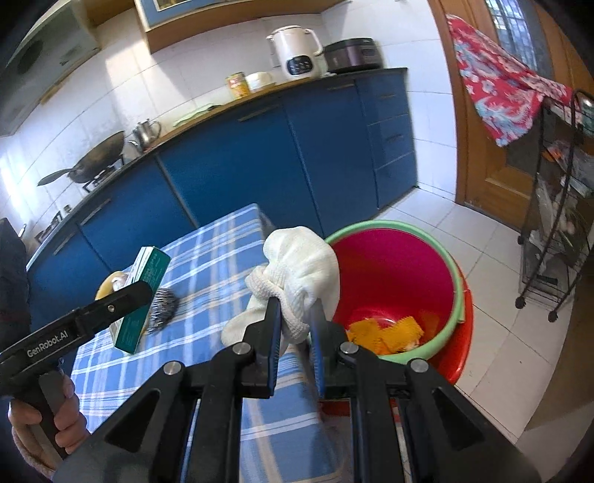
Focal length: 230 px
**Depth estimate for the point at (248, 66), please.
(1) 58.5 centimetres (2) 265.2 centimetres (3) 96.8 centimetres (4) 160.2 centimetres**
3

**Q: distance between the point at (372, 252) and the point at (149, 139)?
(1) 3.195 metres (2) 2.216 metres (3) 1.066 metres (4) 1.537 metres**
3

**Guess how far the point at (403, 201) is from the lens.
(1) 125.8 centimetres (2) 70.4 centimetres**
1

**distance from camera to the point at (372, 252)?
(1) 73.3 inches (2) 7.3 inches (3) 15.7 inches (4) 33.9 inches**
3

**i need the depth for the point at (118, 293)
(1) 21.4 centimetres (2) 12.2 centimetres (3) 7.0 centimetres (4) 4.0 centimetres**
2

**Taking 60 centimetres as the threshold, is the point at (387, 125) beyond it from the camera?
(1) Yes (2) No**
1

